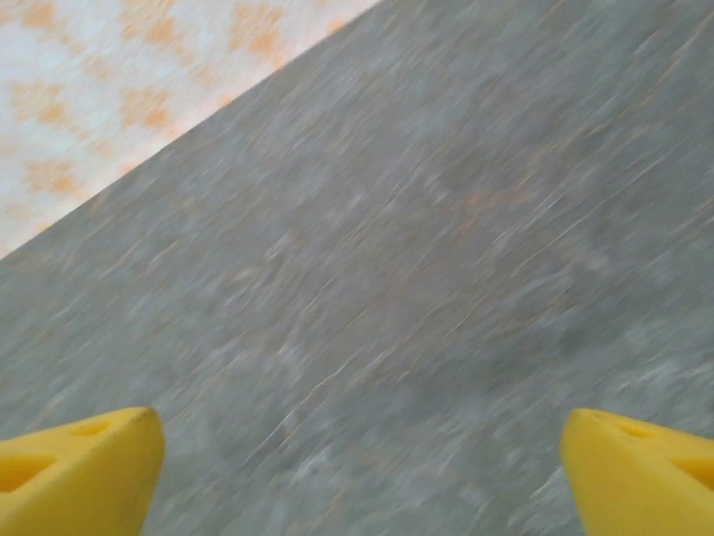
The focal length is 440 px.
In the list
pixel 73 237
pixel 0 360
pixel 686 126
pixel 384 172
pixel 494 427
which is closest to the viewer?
pixel 494 427

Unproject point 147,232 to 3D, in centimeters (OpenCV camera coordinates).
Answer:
(-20.5, -3.0, 41.6)

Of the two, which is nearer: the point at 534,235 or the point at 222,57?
the point at 534,235

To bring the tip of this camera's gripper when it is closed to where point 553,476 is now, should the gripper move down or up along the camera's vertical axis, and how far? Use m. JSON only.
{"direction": "down", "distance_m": 0.059}

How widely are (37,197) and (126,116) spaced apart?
15.3 centimetres

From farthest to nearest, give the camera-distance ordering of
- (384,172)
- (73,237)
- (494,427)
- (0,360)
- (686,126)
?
(73,237) > (0,360) > (384,172) > (686,126) > (494,427)

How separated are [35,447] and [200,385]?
0.243 metres

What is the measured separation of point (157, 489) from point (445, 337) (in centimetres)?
21.1

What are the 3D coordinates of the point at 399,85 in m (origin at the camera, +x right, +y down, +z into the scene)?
(0.031, -0.144, 0.350)

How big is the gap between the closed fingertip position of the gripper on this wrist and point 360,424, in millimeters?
157

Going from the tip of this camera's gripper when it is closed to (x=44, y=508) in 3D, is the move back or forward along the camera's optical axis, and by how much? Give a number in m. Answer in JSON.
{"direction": "back", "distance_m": 0.031}

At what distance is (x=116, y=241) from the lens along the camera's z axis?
434 millimetres

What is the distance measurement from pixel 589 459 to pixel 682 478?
2.2 cm

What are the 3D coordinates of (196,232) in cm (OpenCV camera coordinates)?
(-14.5, -2.8, 38.2)

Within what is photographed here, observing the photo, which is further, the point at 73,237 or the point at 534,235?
the point at 73,237

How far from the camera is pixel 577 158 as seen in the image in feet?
0.834

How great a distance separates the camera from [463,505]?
0.202m

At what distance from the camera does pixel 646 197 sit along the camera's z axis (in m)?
0.227

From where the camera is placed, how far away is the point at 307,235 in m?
0.322

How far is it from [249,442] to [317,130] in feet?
0.817

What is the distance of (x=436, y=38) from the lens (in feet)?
1.169

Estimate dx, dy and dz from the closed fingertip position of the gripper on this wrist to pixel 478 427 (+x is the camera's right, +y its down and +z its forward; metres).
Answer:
(0.057, 0.045, 0.121)

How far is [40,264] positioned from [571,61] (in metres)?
0.552

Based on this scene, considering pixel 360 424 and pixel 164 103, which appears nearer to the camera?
pixel 360 424

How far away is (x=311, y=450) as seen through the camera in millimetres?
247

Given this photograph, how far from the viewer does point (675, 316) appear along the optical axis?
0.649 ft

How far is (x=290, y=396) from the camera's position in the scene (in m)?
0.268
